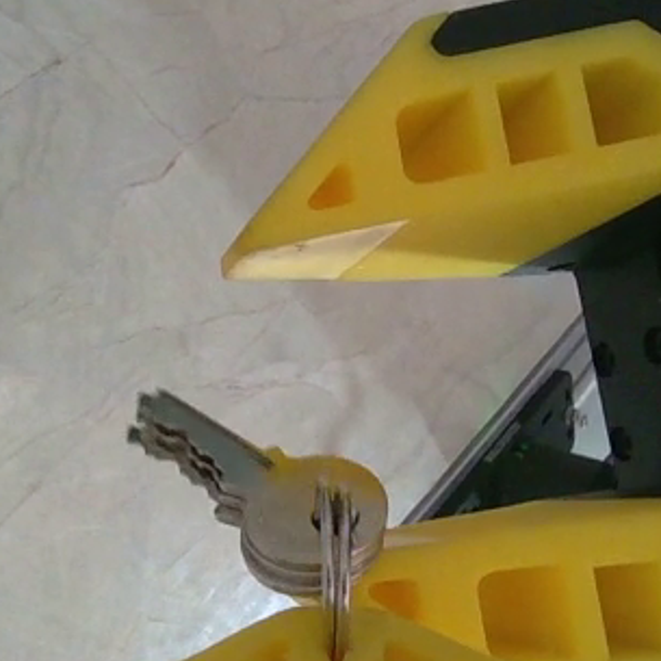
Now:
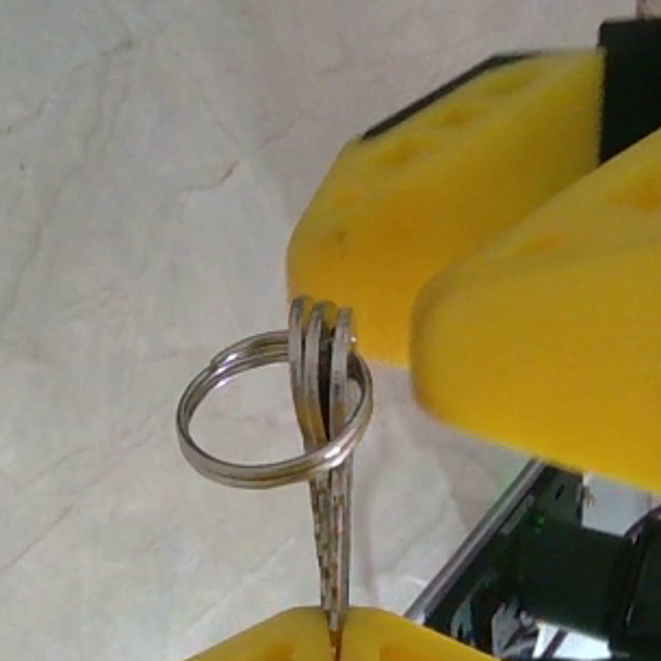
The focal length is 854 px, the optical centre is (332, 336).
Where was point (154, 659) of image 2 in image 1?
[133, 603]
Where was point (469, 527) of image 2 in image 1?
[449, 459]
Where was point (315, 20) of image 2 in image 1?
[252, 3]
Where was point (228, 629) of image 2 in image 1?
[203, 571]
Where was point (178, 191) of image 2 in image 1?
[120, 190]
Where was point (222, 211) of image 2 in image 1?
[166, 202]
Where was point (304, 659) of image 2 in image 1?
on the gripper
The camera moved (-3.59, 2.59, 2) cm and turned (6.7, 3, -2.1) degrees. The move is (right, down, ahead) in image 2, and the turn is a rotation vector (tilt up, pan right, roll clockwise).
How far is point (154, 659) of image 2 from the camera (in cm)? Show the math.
In image 1: (133, 603)
Lens distortion: small
With the camera's turn undone = (133, 603) rotated by (-6.7, -3, 2.1) degrees = (63, 713)
Shift in x = 63 − 154 = -91 px
Pixels from centre = 63 − 332 = -269 px
Depth = (focal length × move right − pixels from centre × move ahead) / shift = (854 × (-3.59) − (-269) × 2) / (-91) = (-3065.86 − (-538)) / (-91) = -2527.86 / (-91) = 27.8 cm
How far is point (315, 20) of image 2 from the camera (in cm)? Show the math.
In image 1: (252, 3)
Lens distortion: small
With the camera's turn undone = (252, 3) rotated by (-6.7, -3, 2.1) degrees = (221, 109)
Shift in x = 221 − 315 = -94 px
Pixels from centre = 221 − 332 = -111 px
Depth = (focal length × move right − pixels from centre × move ahead) / shift = (854 × (-3.59) − (-111) × 2) / (-94) = (-3065.86 − (-222)) / (-94) = -2843.86 / (-94) = 30.3 cm
